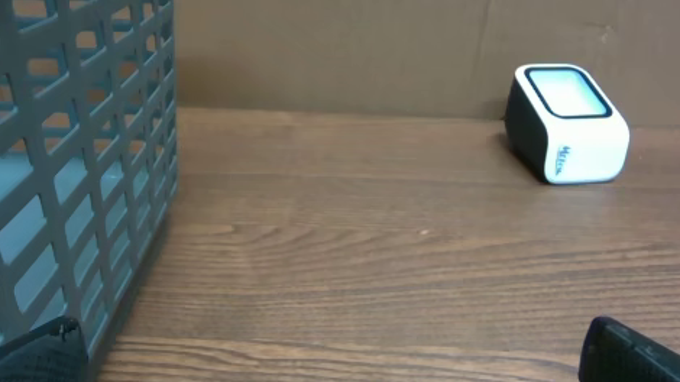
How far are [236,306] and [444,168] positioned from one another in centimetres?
27.6

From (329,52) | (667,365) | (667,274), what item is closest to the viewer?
(667,365)

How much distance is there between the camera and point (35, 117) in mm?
159

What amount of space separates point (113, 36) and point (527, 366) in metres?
0.30

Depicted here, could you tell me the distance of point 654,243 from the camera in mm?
408

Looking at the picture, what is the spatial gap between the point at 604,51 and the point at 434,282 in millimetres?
411

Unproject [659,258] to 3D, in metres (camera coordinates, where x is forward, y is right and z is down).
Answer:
(0.391, 0.261, 0.055)

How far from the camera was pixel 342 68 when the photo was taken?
59.5cm

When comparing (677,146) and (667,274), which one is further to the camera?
(677,146)

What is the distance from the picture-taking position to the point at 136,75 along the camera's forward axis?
249 millimetres

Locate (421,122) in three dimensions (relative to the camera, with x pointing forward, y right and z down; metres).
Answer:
(0.607, 0.104, -0.089)

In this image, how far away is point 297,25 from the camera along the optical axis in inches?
22.35

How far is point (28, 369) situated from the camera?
76 millimetres

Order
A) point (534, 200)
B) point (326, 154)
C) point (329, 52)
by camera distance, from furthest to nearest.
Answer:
point (329, 52)
point (326, 154)
point (534, 200)

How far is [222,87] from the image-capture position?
0.61 meters

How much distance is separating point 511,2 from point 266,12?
0.29m

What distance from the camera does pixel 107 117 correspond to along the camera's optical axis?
0.22 m

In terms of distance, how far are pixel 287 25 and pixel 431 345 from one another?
419mm

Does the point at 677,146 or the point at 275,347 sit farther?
the point at 677,146

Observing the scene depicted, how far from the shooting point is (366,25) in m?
0.56

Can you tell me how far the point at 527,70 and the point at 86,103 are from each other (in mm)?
452

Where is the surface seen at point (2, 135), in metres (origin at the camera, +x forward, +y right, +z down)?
(0.143, -0.106, -0.018)
